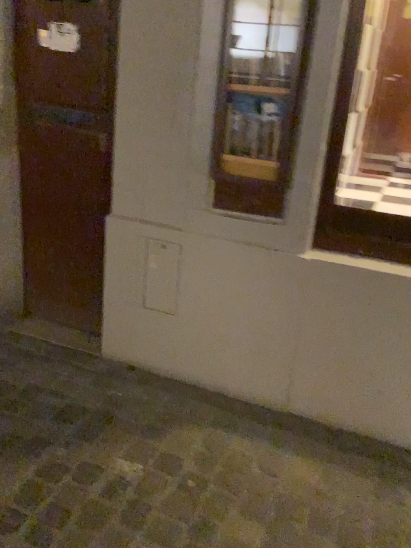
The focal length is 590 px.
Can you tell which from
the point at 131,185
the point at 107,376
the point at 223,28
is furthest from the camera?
the point at 107,376

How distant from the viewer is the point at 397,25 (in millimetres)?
1881

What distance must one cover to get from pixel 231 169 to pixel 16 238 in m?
1.14

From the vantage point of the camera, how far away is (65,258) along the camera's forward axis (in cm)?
259

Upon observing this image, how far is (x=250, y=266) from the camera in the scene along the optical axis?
2105mm

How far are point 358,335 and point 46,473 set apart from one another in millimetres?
1123

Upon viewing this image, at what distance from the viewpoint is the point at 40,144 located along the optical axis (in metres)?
2.46

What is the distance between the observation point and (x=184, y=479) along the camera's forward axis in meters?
1.87

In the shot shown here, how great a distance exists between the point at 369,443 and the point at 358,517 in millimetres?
391

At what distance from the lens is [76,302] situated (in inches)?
104

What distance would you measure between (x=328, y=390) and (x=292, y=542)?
616 mm

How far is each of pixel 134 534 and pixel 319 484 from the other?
62 cm

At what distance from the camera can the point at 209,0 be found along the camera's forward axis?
188 centimetres

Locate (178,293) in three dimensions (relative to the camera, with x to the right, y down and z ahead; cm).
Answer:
(-10, 8, 224)

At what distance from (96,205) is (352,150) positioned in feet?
3.77

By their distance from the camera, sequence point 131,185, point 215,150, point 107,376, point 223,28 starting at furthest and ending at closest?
point 107,376 → point 131,185 → point 215,150 → point 223,28

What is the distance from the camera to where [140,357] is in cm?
239

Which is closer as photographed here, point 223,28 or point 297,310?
point 223,28

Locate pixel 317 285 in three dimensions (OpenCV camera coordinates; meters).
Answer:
(0.39, 0.04, 2.04)

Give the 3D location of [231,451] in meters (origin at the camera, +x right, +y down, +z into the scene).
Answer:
(0.09, 0.60, 2.01)

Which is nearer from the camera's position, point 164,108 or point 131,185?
point 164,108

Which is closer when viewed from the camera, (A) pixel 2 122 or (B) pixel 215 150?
(B) pixel 215 150

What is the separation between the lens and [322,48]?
179 cm
